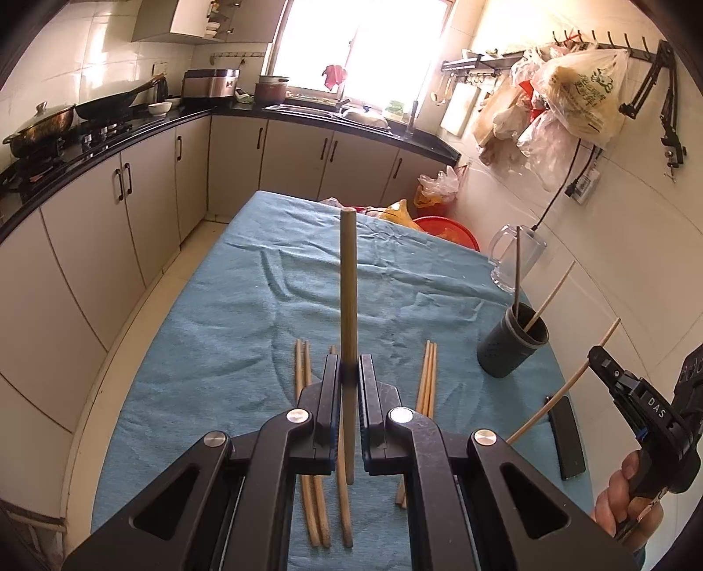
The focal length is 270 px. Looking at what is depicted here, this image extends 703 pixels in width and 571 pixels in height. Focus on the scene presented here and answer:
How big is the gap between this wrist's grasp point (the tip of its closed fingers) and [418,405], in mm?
220

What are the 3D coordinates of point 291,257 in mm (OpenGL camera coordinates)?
(-97, 59, -441)

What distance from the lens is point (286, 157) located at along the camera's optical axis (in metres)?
1.358

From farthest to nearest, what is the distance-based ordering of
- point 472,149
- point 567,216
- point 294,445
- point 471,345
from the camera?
1. point 472,149
2. point 567,216
3. point 471,345
4. point 294,445

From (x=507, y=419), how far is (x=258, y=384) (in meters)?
0.348

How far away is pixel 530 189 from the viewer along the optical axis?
74.3 cm

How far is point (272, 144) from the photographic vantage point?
130.0cm

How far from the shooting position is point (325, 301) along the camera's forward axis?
39.3 cm

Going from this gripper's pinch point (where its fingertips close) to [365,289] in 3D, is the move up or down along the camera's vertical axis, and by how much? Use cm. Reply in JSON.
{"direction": "up", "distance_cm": 4.1}

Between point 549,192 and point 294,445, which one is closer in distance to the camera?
point 294,445

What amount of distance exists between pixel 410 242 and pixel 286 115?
1.131m

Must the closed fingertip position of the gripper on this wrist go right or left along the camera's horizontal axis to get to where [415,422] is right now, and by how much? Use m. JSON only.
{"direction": "right", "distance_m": 0.019}

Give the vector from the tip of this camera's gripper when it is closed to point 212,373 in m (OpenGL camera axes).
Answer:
(-0.151, -0.054, -0.132)

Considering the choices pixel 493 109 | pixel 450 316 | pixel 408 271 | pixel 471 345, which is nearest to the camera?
pixel 471 345

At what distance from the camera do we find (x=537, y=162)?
0.594 metres

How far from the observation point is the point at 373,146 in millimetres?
1313

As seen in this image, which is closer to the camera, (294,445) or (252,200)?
(294,445)

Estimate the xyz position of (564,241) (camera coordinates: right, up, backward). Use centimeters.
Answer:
(61.5, 14.6, -58.4)

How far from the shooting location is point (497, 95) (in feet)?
2.684

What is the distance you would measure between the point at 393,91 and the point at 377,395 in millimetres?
2085

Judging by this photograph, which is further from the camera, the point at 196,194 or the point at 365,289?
the point at 196,194

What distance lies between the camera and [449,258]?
0.600m

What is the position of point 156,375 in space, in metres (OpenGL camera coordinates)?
(-0.213, -0.091, -0.233)

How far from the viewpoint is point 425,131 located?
5.385ft

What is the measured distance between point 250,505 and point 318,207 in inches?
23.89

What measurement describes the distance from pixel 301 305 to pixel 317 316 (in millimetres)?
28

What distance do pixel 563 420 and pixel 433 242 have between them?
49.7cm
